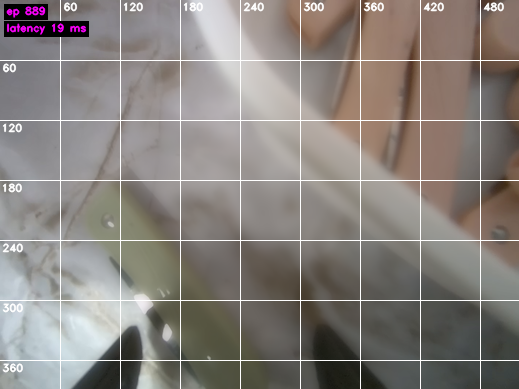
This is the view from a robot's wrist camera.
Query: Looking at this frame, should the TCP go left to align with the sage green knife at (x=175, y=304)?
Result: yep
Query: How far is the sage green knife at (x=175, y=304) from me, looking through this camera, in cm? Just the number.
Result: 9.4
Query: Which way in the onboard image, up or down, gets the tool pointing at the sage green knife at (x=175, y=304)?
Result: up
